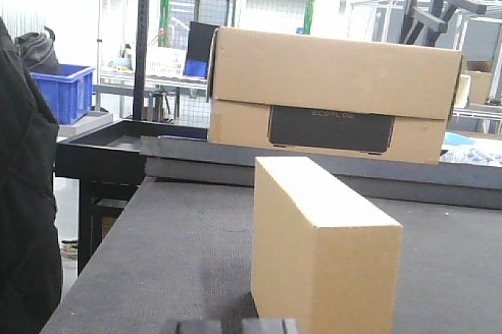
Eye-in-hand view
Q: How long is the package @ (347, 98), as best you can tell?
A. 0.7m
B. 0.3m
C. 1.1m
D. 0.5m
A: D
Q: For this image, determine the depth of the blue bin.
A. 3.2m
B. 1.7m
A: B
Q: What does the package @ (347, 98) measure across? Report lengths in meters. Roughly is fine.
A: 0.2m
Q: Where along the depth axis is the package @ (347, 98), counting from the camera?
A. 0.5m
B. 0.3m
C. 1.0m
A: C
